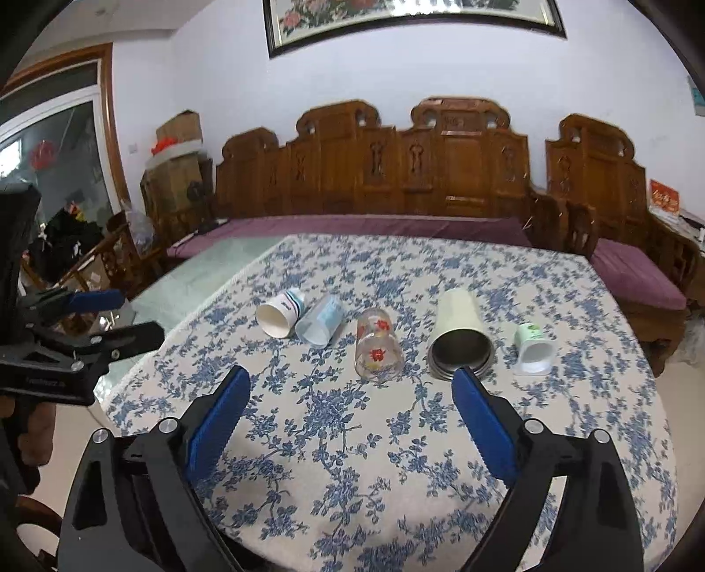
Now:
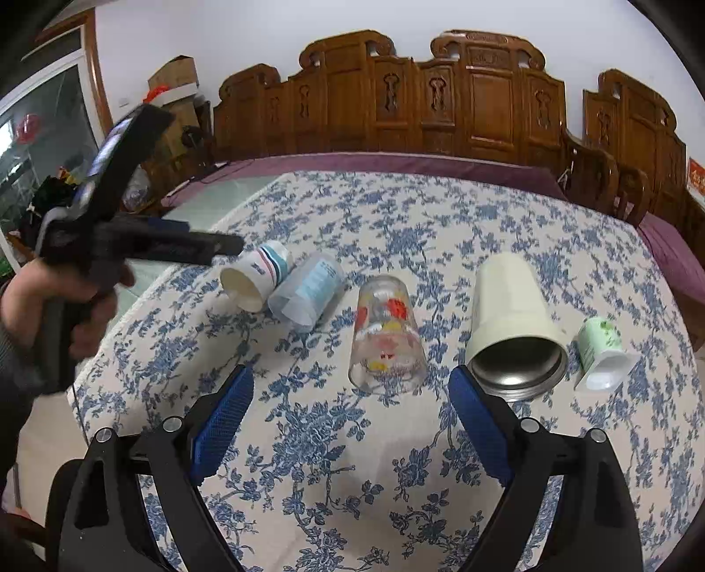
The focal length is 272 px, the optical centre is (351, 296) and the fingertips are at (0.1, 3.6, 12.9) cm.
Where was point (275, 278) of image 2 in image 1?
[297, 313]
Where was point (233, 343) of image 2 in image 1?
[267, 358]
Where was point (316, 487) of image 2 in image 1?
[335, 440]
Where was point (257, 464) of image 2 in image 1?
[292, 431]
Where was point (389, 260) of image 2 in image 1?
[377, 301]
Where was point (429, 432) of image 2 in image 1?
[409, 402]
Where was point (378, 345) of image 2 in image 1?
[372, 354]
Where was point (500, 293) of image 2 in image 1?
[447, 312]
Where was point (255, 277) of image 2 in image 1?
[284, 312]
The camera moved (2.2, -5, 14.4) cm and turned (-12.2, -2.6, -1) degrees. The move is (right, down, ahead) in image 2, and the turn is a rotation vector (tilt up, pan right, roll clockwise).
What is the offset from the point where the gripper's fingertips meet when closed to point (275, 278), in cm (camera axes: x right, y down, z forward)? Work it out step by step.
Same point in image 1: (297, 313)
Lens distortion: small
With the camera's turn undone = (297, 313) rotated by (12.2, 2.6, 1) degrees = (310, 254)
Shift in x = 310 - 275 = 35 px
Pixels from centre = 310 - 351 = -41 px
Depth = (focal length * move right - pixels from centre * move ahead) / shift = (272 * 2.2 - (-41) * 14.4) / 35 = (598.4 - (-590.4)) / 35 = 1188.8 / 35 = 34.0 cm
Right of the camera ~ -9.7 cm
Down from the camera ~ -2.4 cm
From the fingertips = (right, down, depth) - fingertips = (-9.7, -2.4, 34.0) - (0.1, 3.6, 12.9) = (-9.8, -6.0, 21.1) cm
Between the fingers? no
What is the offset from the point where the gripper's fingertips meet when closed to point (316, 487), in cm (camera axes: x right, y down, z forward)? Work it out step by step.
Same point in image 1: (335, 440)
Lens distortion: too large to triangulate
Depth ~ 18.3 cm
Right of the camera ~ -2.9 cm
Down from the camera ~ 15.8 cm
From the fingertips = (right, down, depth) - fingertips = (-2.9, 15.8, 18.3) - (0.1, 3.6, 12.9) = (-3.0, 12.2, 5.4) cm
Between the fingers? no
